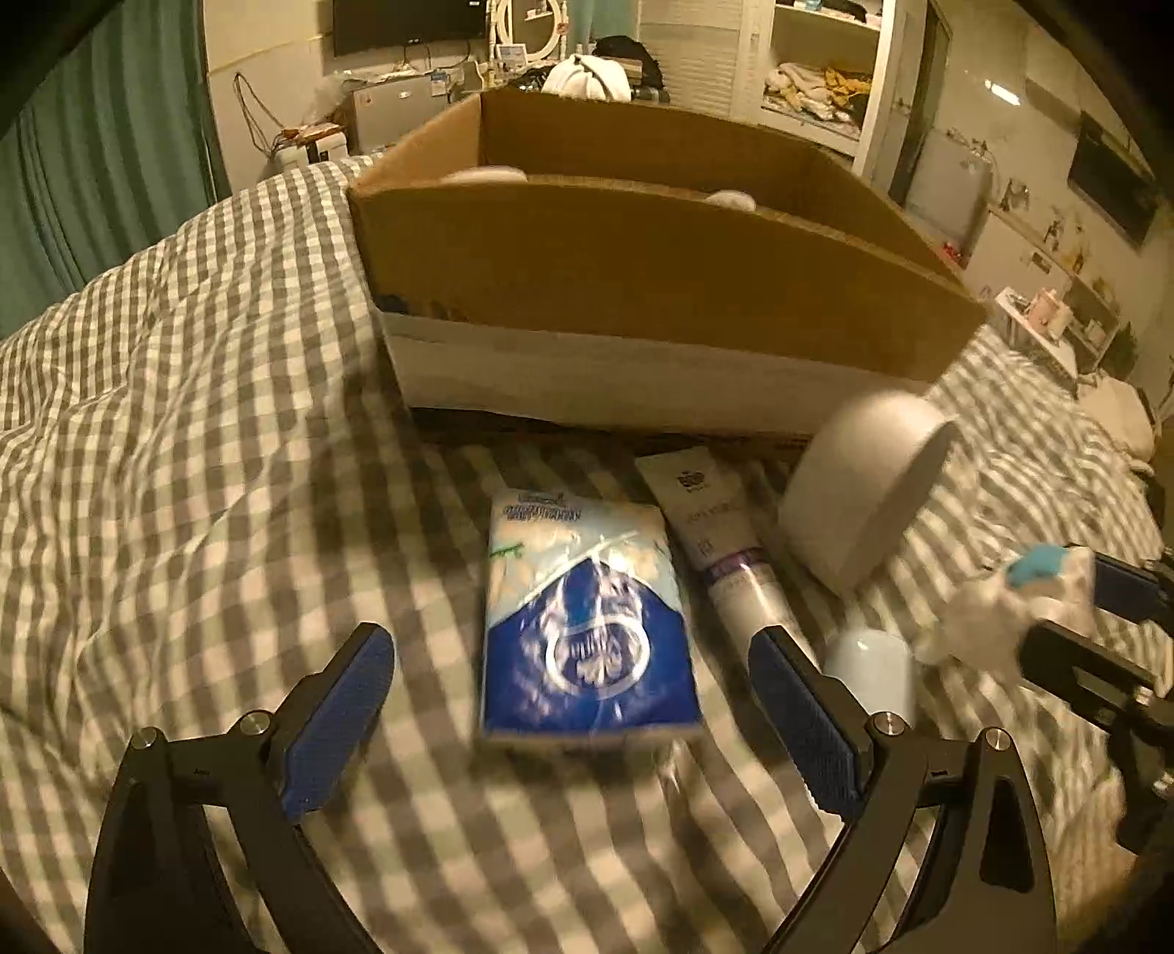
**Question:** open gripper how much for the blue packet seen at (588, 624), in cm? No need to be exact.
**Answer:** roughly 5 centimetres

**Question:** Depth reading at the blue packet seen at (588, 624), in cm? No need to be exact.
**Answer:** roughly 11 centimetres

